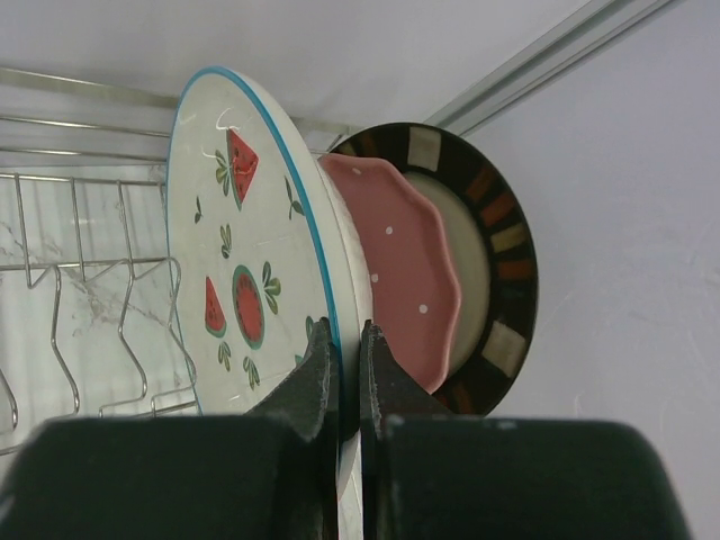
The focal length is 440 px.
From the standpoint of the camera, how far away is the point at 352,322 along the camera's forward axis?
0.393ft

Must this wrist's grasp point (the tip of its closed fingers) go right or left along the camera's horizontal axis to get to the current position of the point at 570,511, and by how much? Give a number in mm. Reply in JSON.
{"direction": "right", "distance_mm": 17}

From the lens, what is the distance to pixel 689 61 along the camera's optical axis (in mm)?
306

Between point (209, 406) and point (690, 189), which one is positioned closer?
point (209, 406)

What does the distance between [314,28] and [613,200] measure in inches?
10.60

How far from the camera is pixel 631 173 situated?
0.345 meters

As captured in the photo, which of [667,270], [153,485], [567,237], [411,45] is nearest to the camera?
[153,485]

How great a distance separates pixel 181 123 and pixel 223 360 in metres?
0.134

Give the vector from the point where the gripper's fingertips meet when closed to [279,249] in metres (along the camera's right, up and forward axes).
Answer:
(-0.031, 0.030, 0.034)

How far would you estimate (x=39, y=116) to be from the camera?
0.262 meters

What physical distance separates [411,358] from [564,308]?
206mm

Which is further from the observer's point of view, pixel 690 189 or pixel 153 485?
pixel 690 189

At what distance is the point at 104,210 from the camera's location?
33.8 centimetres

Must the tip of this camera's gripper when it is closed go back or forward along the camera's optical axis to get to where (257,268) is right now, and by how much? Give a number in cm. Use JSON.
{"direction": "forward", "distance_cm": 5.5}

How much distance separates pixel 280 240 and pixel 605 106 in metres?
0.310

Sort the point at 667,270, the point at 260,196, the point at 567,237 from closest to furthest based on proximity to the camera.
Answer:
1. the point at 260,196
2. the point at 667,270
3. the point at 567,237

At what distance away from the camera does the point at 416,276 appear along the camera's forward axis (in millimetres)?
281

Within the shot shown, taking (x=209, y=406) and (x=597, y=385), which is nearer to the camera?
(x=209, y=406)

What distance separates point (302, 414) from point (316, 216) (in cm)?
6.1

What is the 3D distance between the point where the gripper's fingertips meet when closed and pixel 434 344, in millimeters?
130

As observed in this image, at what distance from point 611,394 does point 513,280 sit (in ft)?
0.693

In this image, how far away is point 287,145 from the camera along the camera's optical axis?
0.129 metres

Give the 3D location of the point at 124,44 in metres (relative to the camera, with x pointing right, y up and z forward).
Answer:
(-0.123, 0.120, 0.230)

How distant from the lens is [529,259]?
246 millimetres

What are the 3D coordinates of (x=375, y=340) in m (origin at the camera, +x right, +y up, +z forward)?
(0.005, -0.019, 0.123)

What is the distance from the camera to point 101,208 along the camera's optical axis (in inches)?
13.27

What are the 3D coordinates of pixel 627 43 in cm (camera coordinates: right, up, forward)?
(20.4, 17.3, 33.0)
